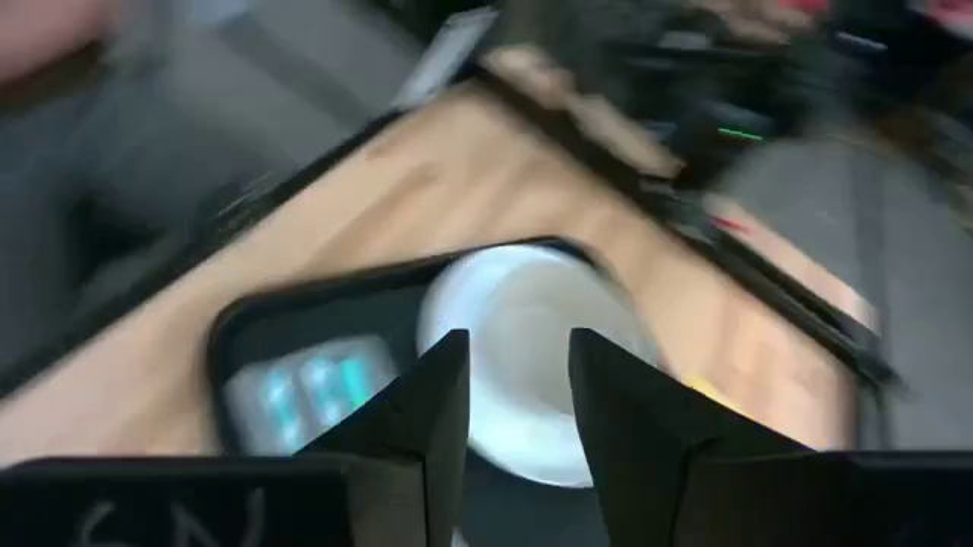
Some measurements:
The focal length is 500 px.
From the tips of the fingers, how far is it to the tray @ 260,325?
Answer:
Approximately 0.393 meters
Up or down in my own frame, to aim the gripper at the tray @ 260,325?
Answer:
Down
